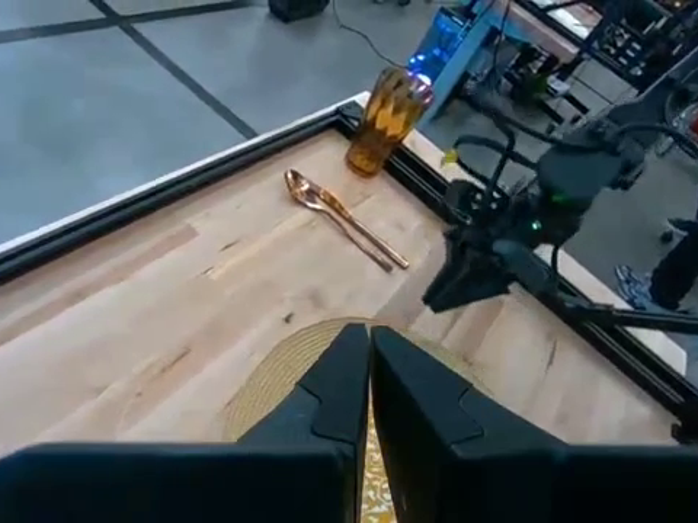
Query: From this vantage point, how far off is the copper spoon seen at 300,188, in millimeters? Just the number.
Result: 684
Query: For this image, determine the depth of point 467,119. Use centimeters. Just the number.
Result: 298.8
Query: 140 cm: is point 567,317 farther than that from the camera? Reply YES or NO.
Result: NO
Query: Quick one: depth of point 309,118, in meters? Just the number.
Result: 0.791
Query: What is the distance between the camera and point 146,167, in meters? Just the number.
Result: 1.656
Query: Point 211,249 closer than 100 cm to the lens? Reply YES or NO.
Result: YES
